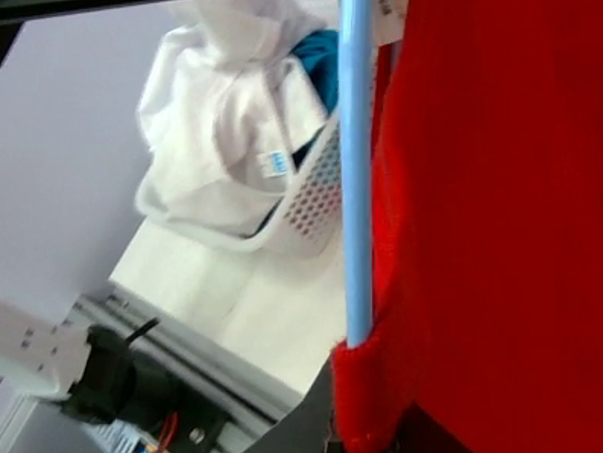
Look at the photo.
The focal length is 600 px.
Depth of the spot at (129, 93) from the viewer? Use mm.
909 millimetres

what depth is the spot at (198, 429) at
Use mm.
625 millimetres

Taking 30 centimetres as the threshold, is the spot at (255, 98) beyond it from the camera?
yes

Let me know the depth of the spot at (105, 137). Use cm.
90.1 centimetres

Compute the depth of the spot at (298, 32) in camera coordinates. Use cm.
67.6 centimetres

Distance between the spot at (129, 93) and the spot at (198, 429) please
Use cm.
51.4 centimetres

